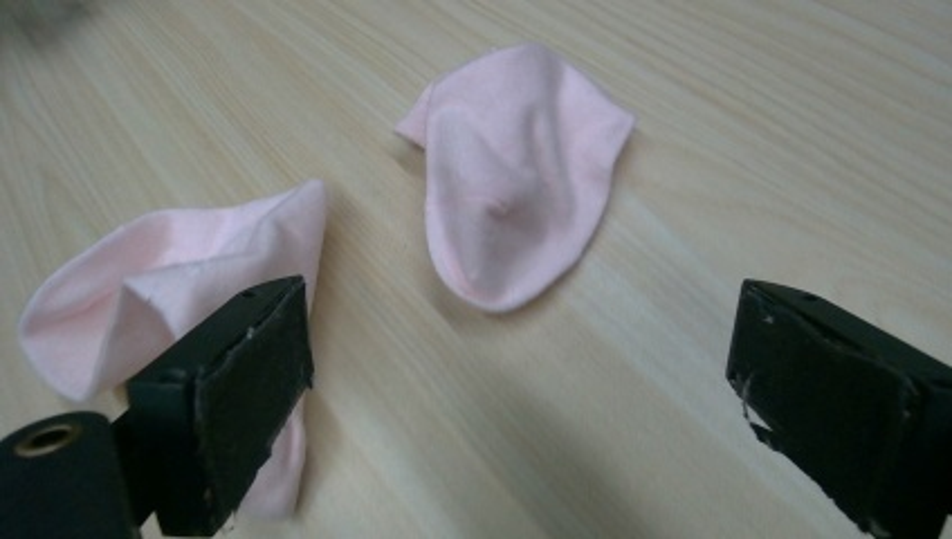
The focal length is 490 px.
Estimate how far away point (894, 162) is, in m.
0.176
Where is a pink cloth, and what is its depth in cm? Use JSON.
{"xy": [517, 126], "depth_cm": 16.3}
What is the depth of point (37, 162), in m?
0.222
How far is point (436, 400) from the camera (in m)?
0.158
